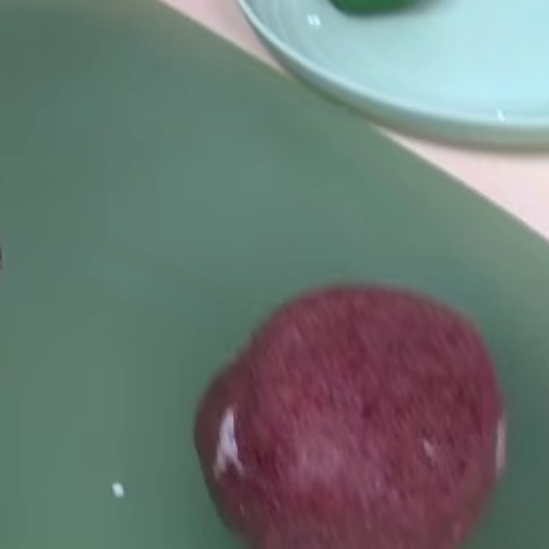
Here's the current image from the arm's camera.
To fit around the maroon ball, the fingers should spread 59 millimetres.
